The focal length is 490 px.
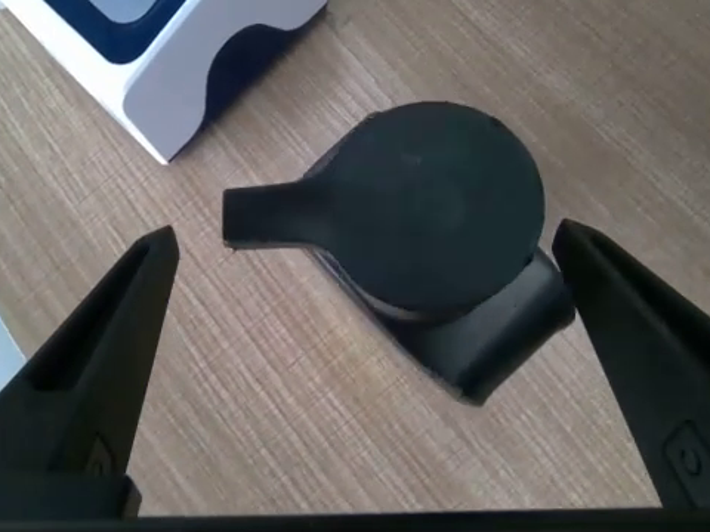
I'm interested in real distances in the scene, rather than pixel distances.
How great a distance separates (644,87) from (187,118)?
0.621ft

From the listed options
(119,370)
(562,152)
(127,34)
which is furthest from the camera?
(562,152)

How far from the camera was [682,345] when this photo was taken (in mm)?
82

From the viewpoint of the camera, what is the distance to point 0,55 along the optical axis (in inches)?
9.30

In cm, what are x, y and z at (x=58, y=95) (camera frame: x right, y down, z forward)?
(-14.7, -8.5, 22.8)

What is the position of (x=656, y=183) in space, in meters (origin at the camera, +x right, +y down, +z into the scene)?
(0.119, -0.033, 0.197)

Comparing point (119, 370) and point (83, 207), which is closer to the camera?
point (119, 370)

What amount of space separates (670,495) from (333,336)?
12.8 centimetres

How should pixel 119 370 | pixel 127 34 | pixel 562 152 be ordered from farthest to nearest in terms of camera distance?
1. pixel 562 152
2. pixel 127 34
3. pixel 119 370

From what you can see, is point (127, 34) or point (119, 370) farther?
point (127, 34)

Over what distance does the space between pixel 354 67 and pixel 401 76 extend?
2.2 centimetres

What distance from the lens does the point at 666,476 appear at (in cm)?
8.5

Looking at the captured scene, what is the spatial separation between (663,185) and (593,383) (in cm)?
8.3

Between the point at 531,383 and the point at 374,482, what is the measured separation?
0.230ft

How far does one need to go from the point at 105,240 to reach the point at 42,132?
0.068 metres

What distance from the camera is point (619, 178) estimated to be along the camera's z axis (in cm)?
19.9

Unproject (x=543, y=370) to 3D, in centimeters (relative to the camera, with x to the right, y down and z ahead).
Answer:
(7.1, 3.9, 18.7)

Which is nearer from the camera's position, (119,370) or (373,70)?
(119,370)

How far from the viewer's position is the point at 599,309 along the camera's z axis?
0.340 feet

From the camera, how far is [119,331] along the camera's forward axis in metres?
0.083

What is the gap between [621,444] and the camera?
0.590 ft

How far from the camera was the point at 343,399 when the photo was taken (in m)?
0.190

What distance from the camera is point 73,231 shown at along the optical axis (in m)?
0.214
